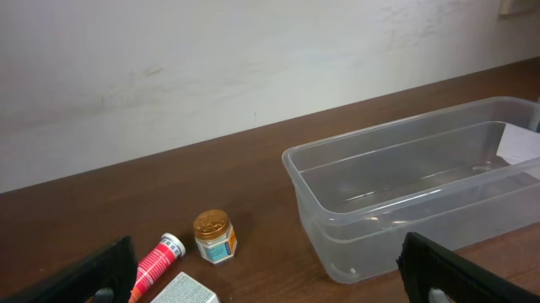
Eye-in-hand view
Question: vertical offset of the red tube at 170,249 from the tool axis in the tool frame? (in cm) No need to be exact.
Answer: Down 16 centimetres.

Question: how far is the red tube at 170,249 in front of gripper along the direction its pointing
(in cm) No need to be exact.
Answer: 16 centimetres.

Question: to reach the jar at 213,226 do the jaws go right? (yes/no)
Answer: No.

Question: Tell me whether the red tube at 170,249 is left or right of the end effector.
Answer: Left.

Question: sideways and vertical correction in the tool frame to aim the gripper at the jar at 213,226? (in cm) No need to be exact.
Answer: Left 6 centimetres, down 13 centimetres.

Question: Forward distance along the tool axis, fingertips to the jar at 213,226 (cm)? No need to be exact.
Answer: 16 centimetres.

